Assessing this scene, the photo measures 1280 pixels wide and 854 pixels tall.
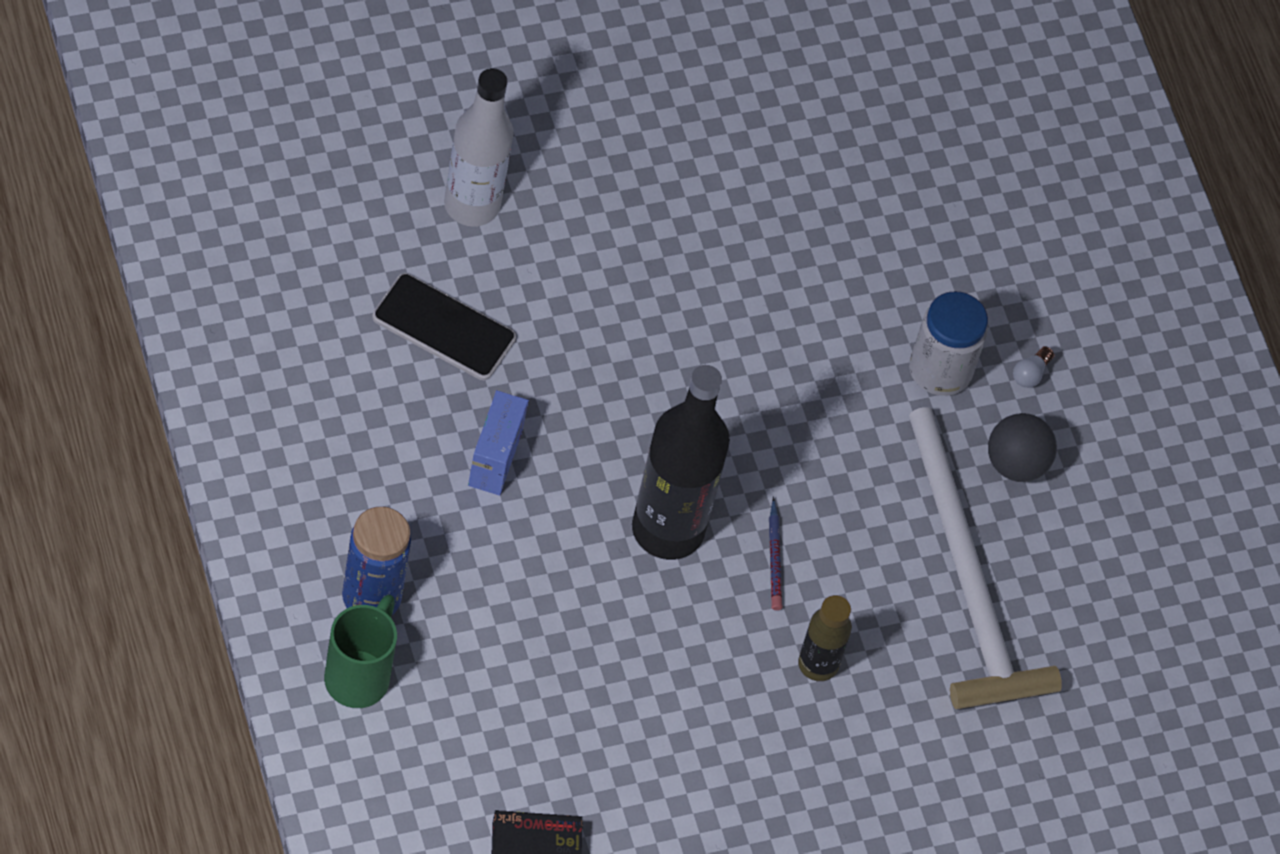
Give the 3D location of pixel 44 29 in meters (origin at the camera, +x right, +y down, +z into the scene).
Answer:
(-0.762, -0.508, 6.540)

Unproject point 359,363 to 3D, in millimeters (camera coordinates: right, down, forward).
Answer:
(-289, -65, 5274)

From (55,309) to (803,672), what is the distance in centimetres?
153.2

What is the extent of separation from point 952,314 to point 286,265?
0.694m

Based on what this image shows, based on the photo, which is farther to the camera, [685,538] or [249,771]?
[249,771]

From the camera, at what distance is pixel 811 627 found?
508.6 cm

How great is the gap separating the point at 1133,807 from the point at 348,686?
2.612 feet

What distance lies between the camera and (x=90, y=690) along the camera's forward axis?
19.942 feet

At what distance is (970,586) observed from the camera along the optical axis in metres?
5.201

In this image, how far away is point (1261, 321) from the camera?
6.539 metres

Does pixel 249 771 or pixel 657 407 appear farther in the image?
pixel 249 771

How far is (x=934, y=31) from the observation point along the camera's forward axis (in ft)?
18.276

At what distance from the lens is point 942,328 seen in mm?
5249

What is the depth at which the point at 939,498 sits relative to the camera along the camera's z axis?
525.2cm

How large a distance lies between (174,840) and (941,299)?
128.1cm

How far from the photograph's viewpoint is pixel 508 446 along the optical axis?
5.167 metres
